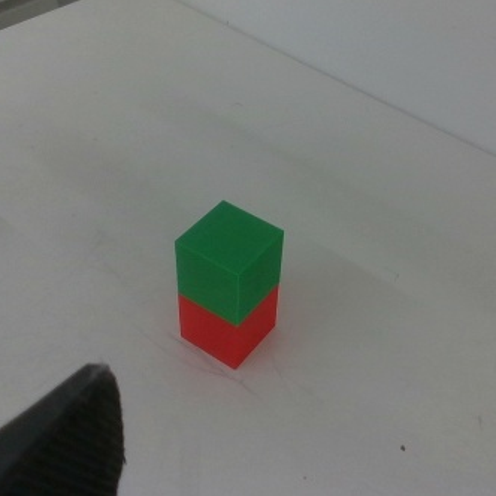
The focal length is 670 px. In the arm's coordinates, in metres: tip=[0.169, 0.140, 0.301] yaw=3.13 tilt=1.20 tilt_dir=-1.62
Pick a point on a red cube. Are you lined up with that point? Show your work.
Red cube: at (230, 329)
Going straight down, the gripper lands: below the image
Error right in the image ≈ -0.024 m
Error up in the image ≈ 0.225 m
Image right, in the arm's axes = (cos(yaw), sin(yaw)) = (cos(3.13), sin(3.13)) = (-1.000, 0.012)
Image up, in the arm's axes = (-sin(yaw), cos(yaw)) = (-0.012, -1.000)
Move = error right * image right + error up * image up = -0.024 * (-1.000, 0.012) + 0.225 * (-0.012, -1.000) = (0.021, -0.225) m
Goal = tip + move = (0.169, 0.140) + (0.021, -0.225) = (0.190, -0.085) m
Distance to move = sqrt(0.021^2 + (-0.225)^2) = 0.226 m
Lined up (within 0.02 m)? 0.226 >= 0.02, so no
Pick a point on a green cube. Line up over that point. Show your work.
Green cube: at (230, 262)
Going straight down, the gripper lands: below the image
Error right in the image ≈ -0.027 m
Error up in the image ≈ 0.229 m
Image right, in the arm's axes = (cos(yaw), sin(yaw)) = (cos(3.13), sin(3.13)) = (-1.000, 0.012)
Image up, in the arm's axes = (-sin(yaw), cos(yaw)) = (-0.012, -1.000)
Move = error right * image right + error up * image up = -0.027 * (-1.000, 0.012) + 0.229 * (-0.012, -1.000) = (0.024, -0.229) m
Goal = tip + move = (0.169, 0.140) + (0.024, -0.229) = (0.193, -0.089) m
Distance to move = sqrt(0.024^2 + (-0.229)^2) = 0.230 m
Lined up already (within 0.02 m)? 0.230 >= 0.02, so no
